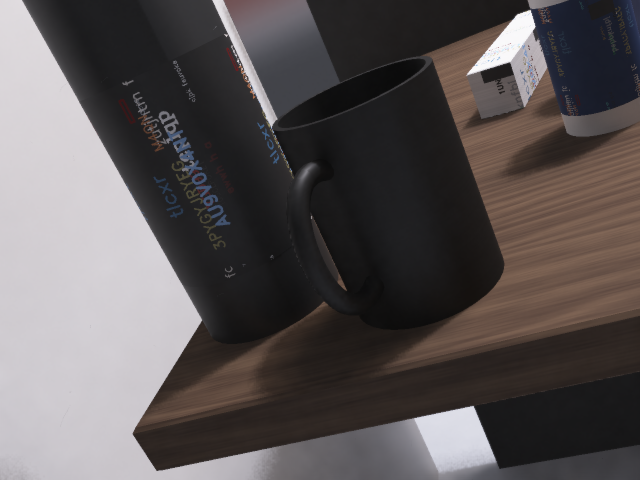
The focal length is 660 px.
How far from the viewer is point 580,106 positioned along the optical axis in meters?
0.43

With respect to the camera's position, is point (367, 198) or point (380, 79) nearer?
point (367, 198)

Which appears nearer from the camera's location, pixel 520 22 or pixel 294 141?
pixel 294 141

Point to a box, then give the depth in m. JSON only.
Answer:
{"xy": [508, 69], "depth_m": 0.537}

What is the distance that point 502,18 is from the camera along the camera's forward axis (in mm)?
931

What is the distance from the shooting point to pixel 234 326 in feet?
1.23

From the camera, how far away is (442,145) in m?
0.29

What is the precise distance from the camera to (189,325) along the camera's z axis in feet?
2.19

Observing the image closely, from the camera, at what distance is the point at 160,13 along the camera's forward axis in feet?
1.03

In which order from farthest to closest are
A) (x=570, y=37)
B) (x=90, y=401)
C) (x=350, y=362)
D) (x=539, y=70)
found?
(x=539, y=70) > (x=90, y=401) > (x=570, y=37) > (x=350, y=362)

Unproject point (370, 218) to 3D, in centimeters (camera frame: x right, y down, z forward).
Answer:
(2.3, -1.0, 29.5)

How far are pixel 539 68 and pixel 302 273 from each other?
359 millimetres

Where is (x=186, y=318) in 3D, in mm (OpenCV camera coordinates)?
(-134, 79, 665)

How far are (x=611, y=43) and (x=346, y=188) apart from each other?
0.739 ft

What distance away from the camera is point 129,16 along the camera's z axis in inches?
12.20

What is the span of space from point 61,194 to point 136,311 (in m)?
0.12

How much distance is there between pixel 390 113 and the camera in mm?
278

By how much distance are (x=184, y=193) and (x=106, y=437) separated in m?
0.27
